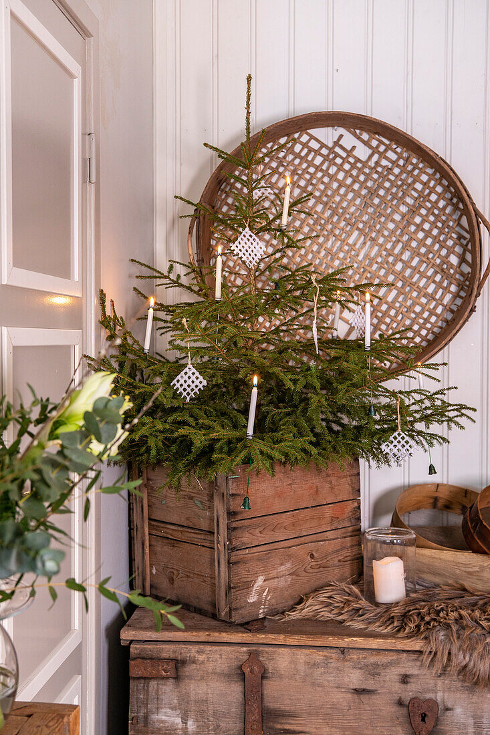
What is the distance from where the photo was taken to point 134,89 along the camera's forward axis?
1489 millimetres

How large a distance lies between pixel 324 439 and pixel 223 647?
0.46 meters

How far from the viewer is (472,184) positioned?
1.61 m

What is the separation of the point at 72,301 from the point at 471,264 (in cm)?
102

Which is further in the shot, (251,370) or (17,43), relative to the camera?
(251,370)

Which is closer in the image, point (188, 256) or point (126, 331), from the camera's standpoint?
point (126, 331)

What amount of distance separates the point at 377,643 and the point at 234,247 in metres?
0.84

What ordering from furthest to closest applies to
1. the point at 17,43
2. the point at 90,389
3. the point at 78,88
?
the point at 78,88, the point at 17,43, the point at 90,389

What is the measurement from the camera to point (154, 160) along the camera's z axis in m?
1.68

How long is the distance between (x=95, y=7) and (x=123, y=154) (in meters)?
0.31

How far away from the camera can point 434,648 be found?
1.13 m

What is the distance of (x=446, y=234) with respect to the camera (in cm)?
158

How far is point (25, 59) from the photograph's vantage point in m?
0.87

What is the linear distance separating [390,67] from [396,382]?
875 mm

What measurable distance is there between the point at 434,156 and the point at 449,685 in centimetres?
122

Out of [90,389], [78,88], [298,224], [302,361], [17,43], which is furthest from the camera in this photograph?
[298,224]

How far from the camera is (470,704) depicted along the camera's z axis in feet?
3.68

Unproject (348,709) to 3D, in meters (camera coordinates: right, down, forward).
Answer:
(0.20, 0.67, 1.14)

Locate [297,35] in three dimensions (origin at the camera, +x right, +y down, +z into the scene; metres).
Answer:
(0.15, -0.93, 1.64)

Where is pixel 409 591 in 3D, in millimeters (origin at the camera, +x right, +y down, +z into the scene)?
(367, 501, 1302)

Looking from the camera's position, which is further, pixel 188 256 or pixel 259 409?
pixel 188 256

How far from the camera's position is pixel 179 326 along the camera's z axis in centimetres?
125

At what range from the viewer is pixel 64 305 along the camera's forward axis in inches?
41.2
